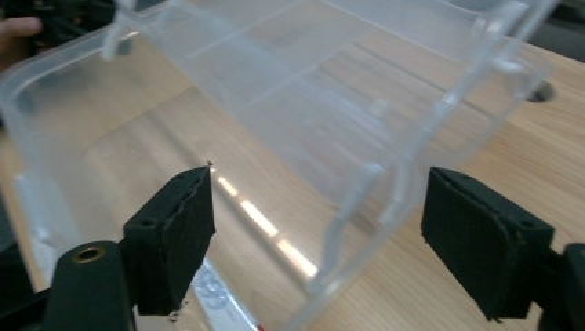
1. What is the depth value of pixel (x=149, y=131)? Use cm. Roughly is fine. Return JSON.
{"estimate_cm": 35}
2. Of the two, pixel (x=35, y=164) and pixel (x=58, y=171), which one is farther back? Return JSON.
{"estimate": "pixel (x=58, y=171)"}
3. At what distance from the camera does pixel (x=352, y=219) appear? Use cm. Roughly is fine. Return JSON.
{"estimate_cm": 27}
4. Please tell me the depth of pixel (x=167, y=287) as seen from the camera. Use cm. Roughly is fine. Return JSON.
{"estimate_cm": 7}
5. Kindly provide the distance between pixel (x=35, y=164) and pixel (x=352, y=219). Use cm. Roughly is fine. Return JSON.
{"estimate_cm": 25}
